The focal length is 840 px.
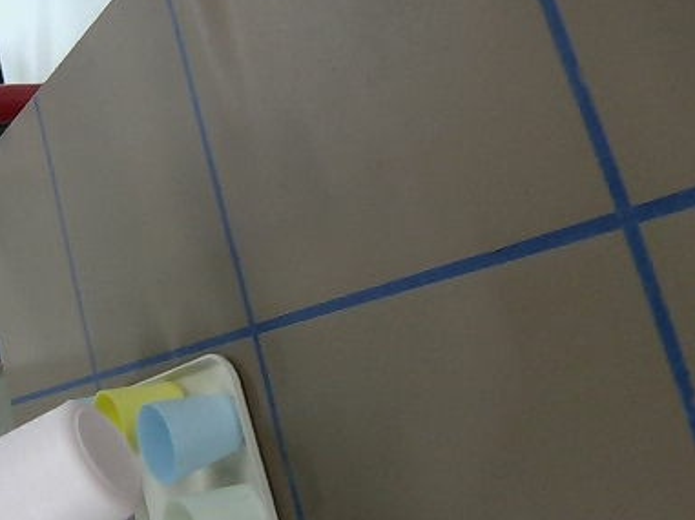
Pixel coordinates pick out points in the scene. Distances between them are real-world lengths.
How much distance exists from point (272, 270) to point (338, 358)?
105mm

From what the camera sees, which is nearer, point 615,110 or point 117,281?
point 615,110

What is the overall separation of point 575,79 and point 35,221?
2.987 feet

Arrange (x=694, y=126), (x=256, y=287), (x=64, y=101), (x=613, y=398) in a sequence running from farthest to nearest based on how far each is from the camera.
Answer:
(x=64, y=101) > (x=256, y=287) > (x=613, y=398) > (x=694, y=126)

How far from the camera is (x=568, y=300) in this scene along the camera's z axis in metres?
0.518

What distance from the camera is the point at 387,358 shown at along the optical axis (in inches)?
25.51

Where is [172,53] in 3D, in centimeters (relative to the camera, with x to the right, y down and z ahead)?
(-17.6, -20.8, 82.6)

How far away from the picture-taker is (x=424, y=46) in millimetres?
571

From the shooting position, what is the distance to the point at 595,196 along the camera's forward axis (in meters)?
0.493

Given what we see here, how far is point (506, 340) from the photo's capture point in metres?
0.559

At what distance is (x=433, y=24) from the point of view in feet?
1.841

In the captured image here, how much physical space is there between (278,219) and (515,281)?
25.1 centimetres

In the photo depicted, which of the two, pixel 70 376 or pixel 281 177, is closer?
pixel 281 177

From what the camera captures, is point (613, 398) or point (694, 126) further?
point (613, 398)

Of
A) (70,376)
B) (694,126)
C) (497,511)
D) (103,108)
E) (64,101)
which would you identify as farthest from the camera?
(70,376)

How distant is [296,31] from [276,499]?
16.71 inches

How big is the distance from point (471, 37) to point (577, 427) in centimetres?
24.8

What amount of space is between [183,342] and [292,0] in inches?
15.59

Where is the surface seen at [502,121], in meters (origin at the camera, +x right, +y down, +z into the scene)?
(0.096, -0.087, 0.532)

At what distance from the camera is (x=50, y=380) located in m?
1.226

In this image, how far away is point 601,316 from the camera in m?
0.503

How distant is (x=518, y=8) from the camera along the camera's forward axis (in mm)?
510

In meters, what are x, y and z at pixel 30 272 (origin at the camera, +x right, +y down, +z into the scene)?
(-0.478, 0.021, 1.237)
